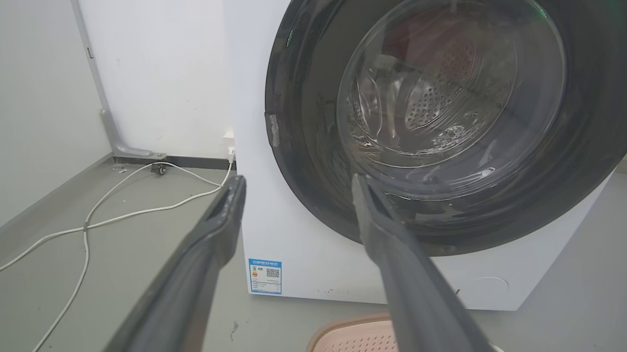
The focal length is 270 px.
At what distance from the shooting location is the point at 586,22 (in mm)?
304

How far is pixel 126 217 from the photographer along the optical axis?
915 millimetres

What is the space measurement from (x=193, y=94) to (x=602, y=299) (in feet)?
4.71

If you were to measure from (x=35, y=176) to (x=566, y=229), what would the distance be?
1.40 metres

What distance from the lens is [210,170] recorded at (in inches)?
47.89

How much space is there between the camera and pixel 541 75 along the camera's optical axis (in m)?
0.37

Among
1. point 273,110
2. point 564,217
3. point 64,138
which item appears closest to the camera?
point 273,110

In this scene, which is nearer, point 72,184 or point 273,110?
point 273,110

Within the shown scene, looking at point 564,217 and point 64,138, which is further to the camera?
point 64,138

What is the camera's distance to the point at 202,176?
1.17m

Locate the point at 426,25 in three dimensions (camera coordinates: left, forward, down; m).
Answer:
(-0.152, 0.358, -0.204)

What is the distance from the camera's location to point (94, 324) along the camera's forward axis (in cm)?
59.9

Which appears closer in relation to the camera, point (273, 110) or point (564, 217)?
point (273, 110)

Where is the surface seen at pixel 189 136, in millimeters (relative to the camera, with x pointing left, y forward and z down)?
(536, 1151, -174)

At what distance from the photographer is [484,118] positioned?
443 millimetres

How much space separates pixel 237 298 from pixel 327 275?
246 millimetres

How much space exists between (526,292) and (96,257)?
43.97 inches

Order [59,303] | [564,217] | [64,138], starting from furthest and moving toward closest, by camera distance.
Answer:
[64,138], [59,303], [564,217]

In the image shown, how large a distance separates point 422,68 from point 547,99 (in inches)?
7.03

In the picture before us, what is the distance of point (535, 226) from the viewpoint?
17.47 inches

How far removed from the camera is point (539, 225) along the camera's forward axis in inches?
17.39

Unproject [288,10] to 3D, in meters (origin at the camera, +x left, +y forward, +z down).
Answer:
(0.030, 0.317, -0.200)

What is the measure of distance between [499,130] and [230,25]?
441mm
